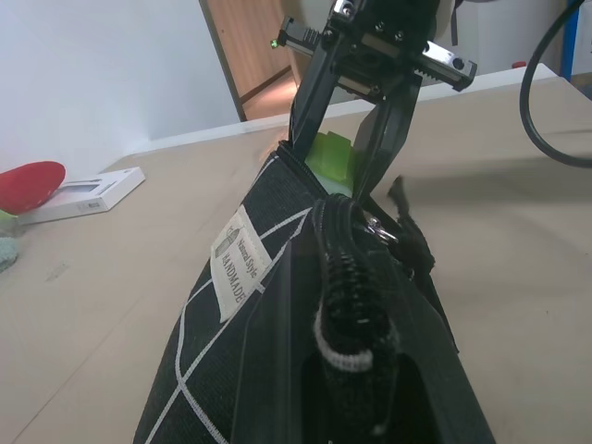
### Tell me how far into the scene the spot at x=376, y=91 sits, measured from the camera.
That's 17.7 cm.

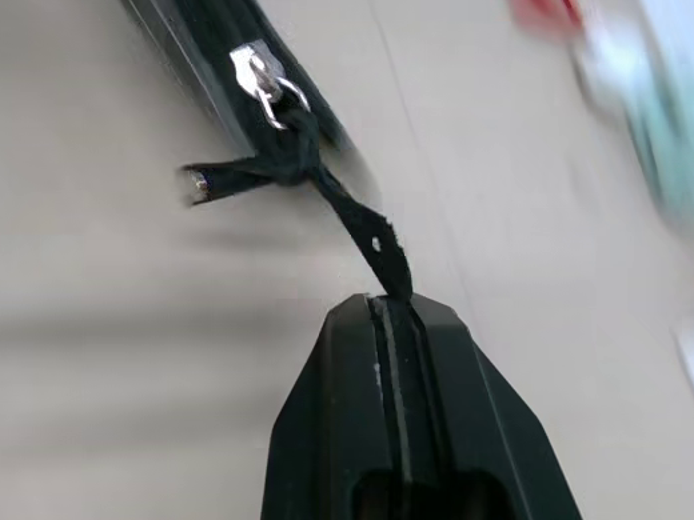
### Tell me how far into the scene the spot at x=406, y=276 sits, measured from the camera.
That's 9.3 cm.

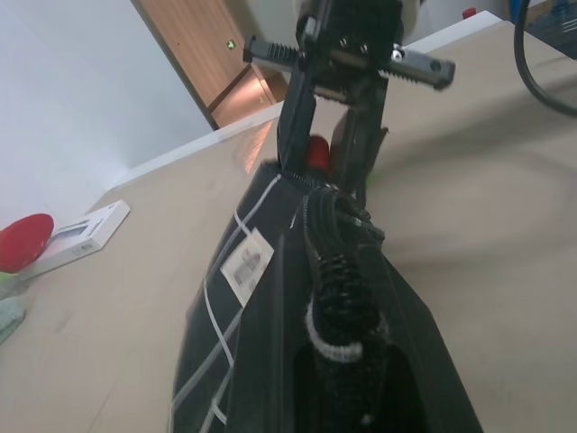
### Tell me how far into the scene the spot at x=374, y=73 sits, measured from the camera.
That's 17.0 cm.

